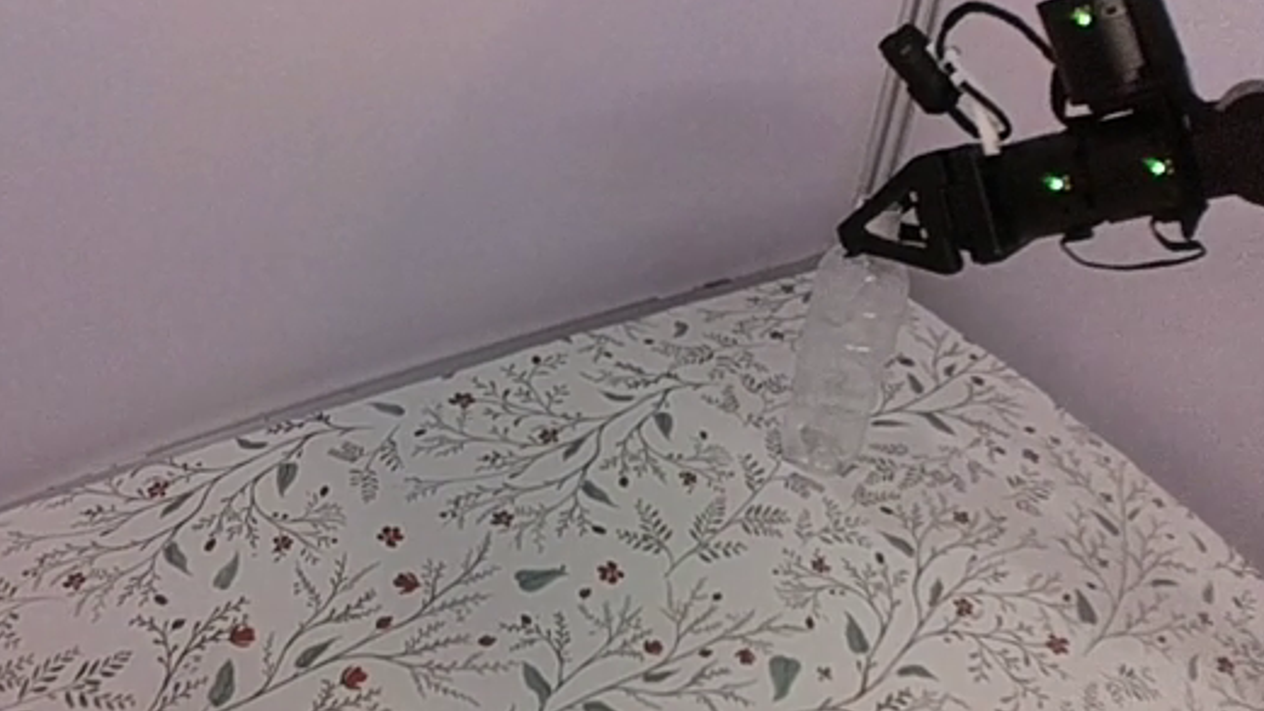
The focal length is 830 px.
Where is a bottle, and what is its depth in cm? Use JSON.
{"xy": [855, 316], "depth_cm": 52.4}
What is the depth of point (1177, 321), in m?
0.64
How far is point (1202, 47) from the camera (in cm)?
53.8
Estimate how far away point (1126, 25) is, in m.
0.32
